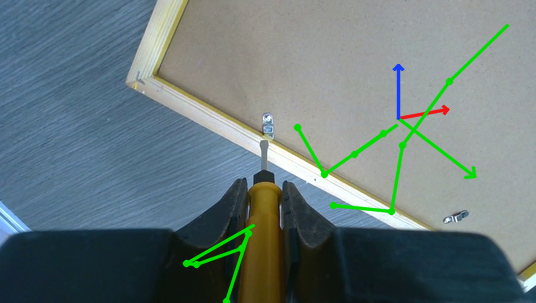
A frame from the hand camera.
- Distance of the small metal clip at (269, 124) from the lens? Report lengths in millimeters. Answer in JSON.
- {"value_mm": 224}
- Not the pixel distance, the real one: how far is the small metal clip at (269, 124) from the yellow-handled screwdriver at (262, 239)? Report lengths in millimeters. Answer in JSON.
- {"value_mm": 138}
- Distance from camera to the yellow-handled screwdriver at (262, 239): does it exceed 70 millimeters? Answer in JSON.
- {"value": true}
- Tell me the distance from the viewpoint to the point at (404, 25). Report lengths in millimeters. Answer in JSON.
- {"value_mm": 194}
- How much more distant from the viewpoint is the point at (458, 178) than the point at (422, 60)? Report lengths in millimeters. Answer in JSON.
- {"value_mm": 40}
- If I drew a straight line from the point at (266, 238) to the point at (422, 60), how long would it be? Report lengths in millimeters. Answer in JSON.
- {"value_mm": 186}
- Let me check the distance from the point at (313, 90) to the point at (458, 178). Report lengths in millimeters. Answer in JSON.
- {"value_mm": 157}
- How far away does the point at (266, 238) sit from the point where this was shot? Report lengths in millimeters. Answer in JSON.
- {"value_mm": 99}
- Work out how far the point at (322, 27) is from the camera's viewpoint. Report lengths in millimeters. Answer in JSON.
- {"value_mm": 195}
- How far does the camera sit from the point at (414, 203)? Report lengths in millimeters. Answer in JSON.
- {"value_mm": 254}
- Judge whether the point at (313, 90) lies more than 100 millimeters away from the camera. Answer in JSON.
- {"value": true}
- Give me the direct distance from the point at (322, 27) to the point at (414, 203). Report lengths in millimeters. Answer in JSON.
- {"value_mm": 179}
